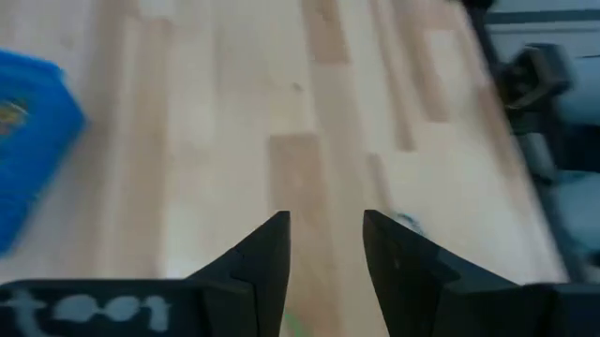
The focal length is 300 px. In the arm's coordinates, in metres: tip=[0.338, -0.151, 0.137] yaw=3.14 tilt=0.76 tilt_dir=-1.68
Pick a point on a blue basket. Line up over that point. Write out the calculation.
Blue basket: pixel (42, 121)
Going straight down, the gripper lands at: (298, 266)
Offset right in the image: about -0.189 m
Offset up in the image: about 0.094 m
Image right, in the arm's axes = (cos(yaw), sin(yaw)) = (cos(3.14), sin(3.14)) = (-1.000, 0.002)
Image up, in the arm's axes = (-sin(yaw), cos(yaw)) = (-0.002, -1.000)
Move = offset right * image right + offset up * image up = -0.189 * (-1.000, 0.002) + 0.094 * (-0.002, -1.000) = (0.189, -0.094) m
New position = tip + move = (0.338, -0.151) + (0.189, -0.094) = (0.527, -0.245) m
Length of the move = sqrt(0.189^2 + (-0.094)^2) = 0.211 m
Lined up to begin with (within 0.02 m)? 0.211 >= 0.02, so no
